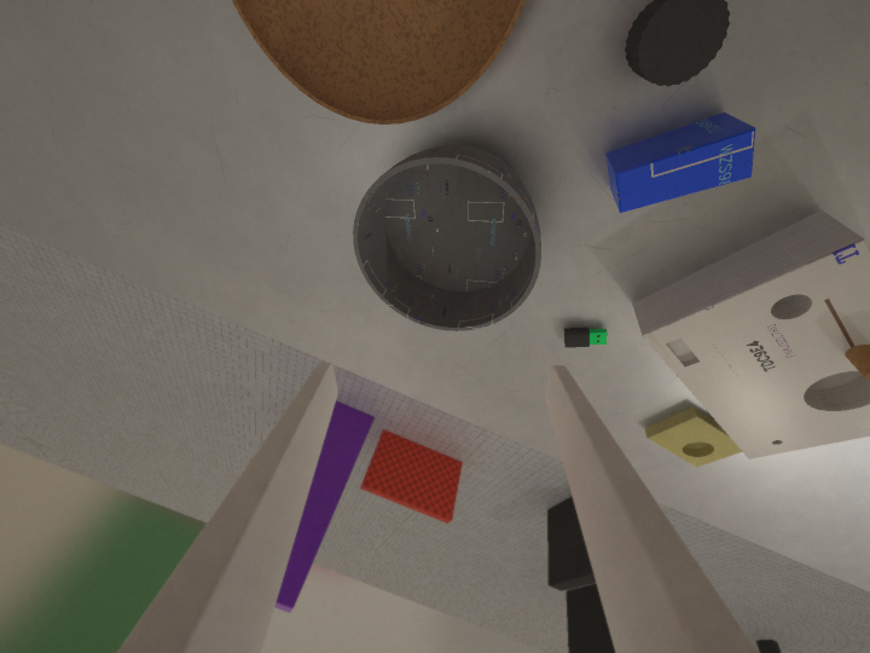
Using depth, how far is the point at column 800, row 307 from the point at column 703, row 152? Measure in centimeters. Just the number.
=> 11.2
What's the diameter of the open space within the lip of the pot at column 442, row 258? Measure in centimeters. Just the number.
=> 10.5
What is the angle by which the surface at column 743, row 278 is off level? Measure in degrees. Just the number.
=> 90
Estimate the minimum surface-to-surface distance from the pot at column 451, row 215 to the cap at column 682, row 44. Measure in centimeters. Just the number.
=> 6.4
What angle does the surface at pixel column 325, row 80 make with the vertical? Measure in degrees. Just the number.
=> 56
